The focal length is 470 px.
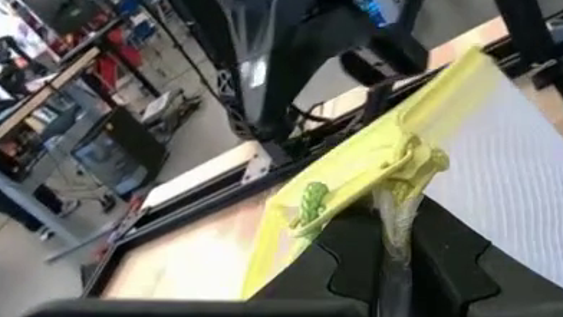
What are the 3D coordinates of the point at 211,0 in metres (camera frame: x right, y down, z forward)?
(-0.080, -0.184, 0.545)

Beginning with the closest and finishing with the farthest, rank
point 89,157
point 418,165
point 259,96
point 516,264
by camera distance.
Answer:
1. point 516,264
2. point 418,165
3. point 259,96
4. point 89,157

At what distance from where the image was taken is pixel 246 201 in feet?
2.44

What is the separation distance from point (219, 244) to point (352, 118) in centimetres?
26.7

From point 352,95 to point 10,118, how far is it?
3393mm

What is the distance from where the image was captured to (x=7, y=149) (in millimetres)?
3862

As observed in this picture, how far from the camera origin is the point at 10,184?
11.831 feet

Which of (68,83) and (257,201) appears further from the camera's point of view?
(68,83)

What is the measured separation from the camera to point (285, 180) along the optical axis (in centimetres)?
71.1

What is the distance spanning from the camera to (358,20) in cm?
25.7

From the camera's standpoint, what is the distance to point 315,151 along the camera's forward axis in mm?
690

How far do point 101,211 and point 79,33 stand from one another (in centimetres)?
164.0

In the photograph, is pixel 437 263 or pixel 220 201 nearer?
pixel 437 263

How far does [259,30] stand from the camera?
249 millimetres

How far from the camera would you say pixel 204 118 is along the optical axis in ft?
13.68

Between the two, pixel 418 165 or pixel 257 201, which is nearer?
pixel 418 165

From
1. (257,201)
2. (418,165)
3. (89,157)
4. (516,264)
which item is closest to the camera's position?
(516,264)

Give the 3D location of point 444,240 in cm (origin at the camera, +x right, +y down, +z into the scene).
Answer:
(2.7, 1.3, 7.4)

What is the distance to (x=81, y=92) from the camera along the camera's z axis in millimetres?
4134

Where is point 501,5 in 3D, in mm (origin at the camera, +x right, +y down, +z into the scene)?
(250, -174, 488)

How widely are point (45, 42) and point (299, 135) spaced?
425.5cm

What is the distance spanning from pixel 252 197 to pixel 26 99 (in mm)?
3427
